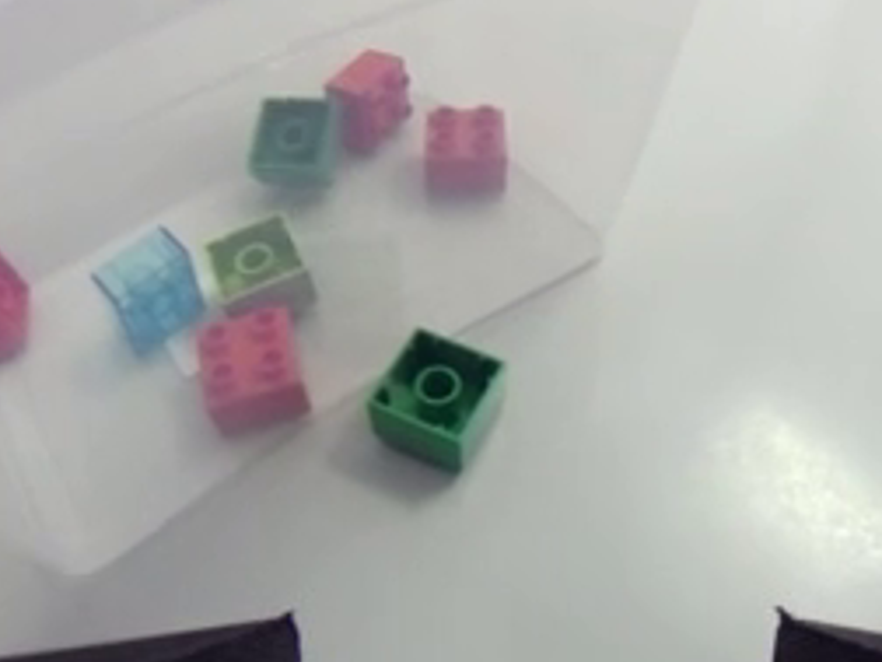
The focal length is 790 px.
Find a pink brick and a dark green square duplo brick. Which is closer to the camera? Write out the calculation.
Pink brick: pixel (253, 362), depth ~ 20.1 cm
Dark green square duplo brick: pixel (439, 397), depth ~ 24.5 cm
Depths: 20.1 < 24.5
Closer: pink brick
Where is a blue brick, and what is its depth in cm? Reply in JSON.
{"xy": [152, 285], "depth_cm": 15.2}
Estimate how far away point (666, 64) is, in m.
0.22
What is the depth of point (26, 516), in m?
0.18
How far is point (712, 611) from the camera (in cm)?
22.6
